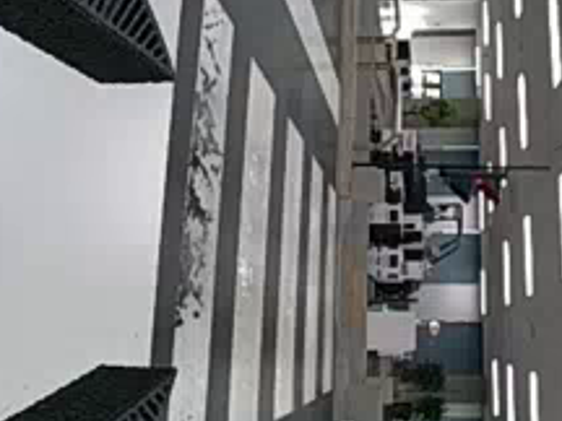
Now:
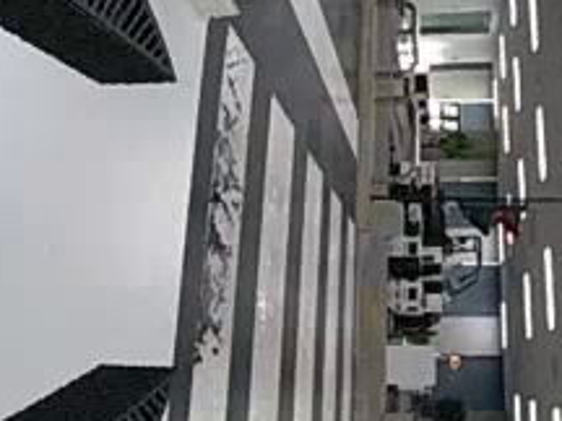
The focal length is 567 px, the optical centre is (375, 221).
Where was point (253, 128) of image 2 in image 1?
[232, 92]
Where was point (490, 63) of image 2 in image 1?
[473, 30]
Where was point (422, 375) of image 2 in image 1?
[402, 341]
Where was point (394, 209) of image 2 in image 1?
[375, 175]
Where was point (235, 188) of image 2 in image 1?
[214, 152]
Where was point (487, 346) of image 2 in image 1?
[467, 313]
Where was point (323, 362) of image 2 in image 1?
[305, 327]
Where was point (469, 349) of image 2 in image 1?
[449, 315]
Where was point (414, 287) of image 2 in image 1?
[395, 254]
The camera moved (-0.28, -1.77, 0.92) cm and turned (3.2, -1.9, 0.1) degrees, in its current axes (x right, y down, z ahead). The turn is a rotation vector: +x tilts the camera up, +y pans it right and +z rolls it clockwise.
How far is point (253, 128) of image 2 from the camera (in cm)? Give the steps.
In image 1: (232, 92)
Lens distortion: small
Corrected for the turn = (232, 92) rotated by (-3.2, 1.9, -0.1) degrees = (253, 126)
Shift in y = 126 - 128 = -2 px, too small to triangulate
Depth by eye: about 316.4 cm
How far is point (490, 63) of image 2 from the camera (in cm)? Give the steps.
In image 1: (473, 30)
Lens distortion: small
Corrected for the turn = (473, 30) rotated by (-3.2, 1.9, -0.1) degrees = (490, 63)
Shift in x = 490 - 490 = 0 px, too small to triangulate
Depth by eye: about 1246.8 cm
